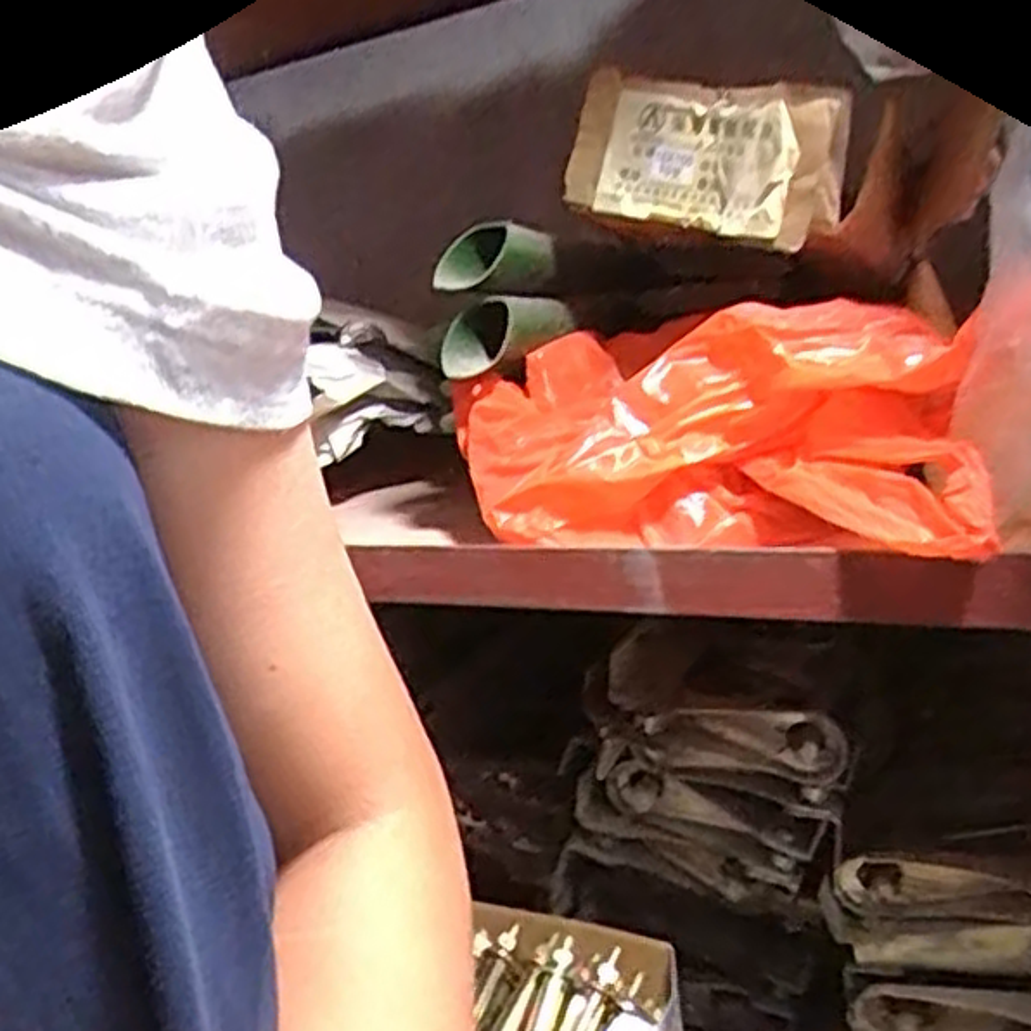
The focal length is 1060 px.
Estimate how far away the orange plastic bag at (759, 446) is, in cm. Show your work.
Edges: (457, 439), (982, 457)
Physical size ≈ 23.9 cm
Apparent size = sqrt((982 - 457)^2 + (457 - 439)^2) = 525 px
Depth = focal length * physical size / apparent size = 1060 * 23.9 / 525 = 48.3 cm
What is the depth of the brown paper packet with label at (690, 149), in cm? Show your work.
Edges: (574, 138), (845, 172)
Physical size ≈ 13.5 cm
Apparent size = sqrt((845 - 574)^2 + (172 - 138)^2) = 273 px
Depth = focal length * physical size / apparent size = 1060 * 13.5 / 273 = 52.4 cm
